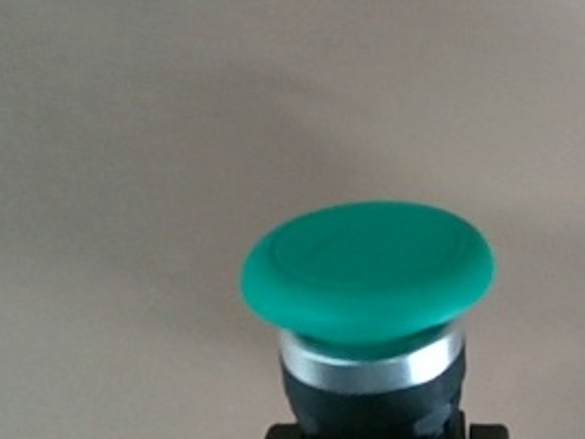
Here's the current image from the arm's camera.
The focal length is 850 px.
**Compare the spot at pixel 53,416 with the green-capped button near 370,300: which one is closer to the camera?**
green-capped button near 370,300

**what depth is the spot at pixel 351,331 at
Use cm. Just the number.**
12.4

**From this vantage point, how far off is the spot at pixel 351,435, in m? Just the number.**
0.132

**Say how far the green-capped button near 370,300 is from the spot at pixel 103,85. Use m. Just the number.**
0.127

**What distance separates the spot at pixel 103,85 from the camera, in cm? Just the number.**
22.7

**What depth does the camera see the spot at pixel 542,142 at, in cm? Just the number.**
19.8

